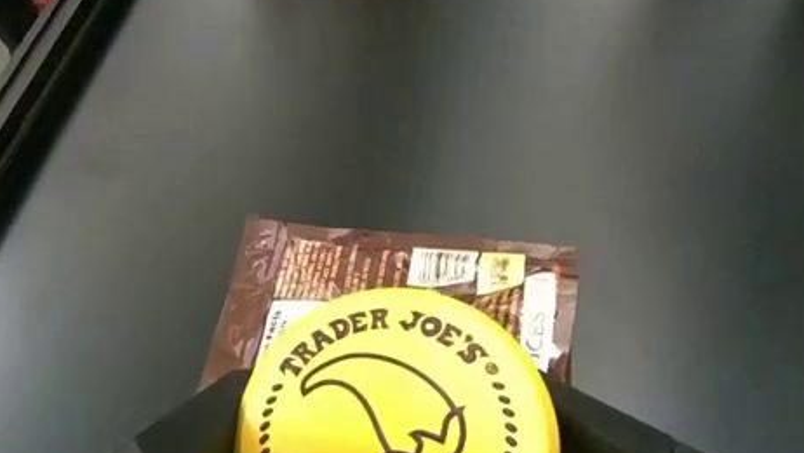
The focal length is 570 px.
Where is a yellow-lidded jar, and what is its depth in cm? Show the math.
Position in the image: (401, 448)
Edges: (237, 445), (557, 445)
Size in pixels = 557 - 237 = 320 px
Actual size: about 4.6 cm
Distance = focal length * actual size / size in pixels = 570 * 4.6 / 320 = 8.2 cm
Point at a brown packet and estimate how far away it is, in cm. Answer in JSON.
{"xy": [303, 263], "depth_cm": 21.5}
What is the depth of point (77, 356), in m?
0.219
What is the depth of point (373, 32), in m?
0.267
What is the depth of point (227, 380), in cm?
9.9
